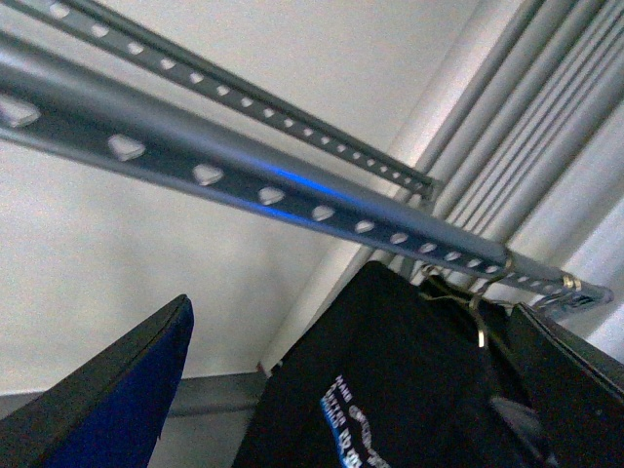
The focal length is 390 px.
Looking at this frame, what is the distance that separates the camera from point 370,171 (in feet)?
3.315

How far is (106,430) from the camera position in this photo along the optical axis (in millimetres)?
68

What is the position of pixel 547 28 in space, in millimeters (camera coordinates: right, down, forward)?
(646, -578, 1056)

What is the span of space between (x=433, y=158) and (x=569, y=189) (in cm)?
38.6

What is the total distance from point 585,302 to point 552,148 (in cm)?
47.0

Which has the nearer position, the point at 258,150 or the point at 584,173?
the point at 258,150

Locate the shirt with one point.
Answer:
(390,391)

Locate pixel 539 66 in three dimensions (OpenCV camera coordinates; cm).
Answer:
(61.8, -46.9, 104.5)

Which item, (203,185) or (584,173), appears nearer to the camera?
(203,185)

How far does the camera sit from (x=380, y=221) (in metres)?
0.337

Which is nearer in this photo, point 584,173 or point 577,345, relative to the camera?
point 577,345

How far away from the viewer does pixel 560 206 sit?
1.024 meters

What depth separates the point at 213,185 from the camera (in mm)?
265

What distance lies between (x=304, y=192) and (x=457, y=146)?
1.030m

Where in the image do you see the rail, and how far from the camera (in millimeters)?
(293, 186), 278 millimeters

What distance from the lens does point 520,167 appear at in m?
1.082

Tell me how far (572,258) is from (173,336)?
112.4cm

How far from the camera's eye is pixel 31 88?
0.186 metres

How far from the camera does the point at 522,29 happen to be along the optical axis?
3.622 ft

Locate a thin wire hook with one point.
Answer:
[476,305]
